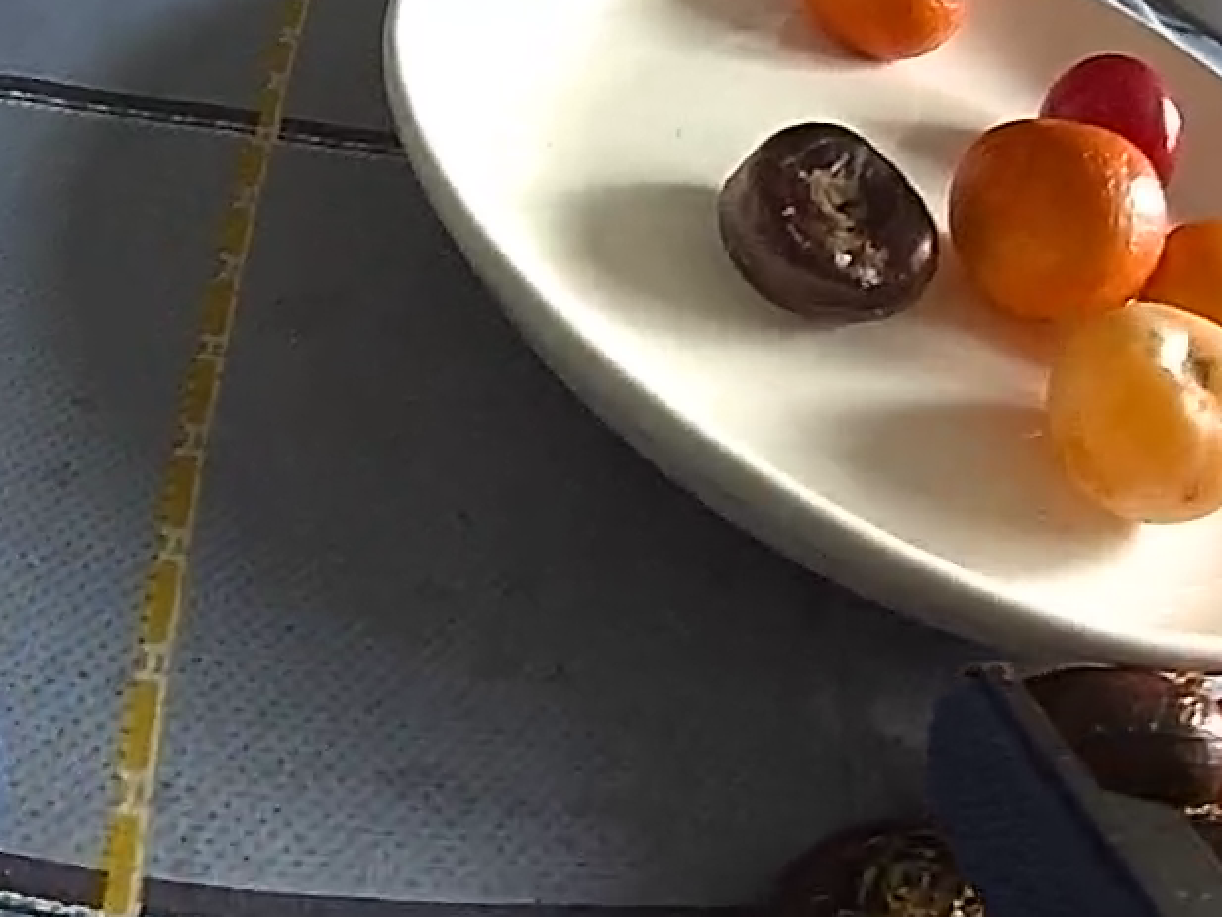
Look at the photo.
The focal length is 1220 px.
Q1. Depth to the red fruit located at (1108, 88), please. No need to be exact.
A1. 26 cm

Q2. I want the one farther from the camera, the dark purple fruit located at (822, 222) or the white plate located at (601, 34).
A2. the white plate

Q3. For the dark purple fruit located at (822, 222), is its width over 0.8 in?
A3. yep

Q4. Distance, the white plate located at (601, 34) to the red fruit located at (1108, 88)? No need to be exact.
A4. 13 cm

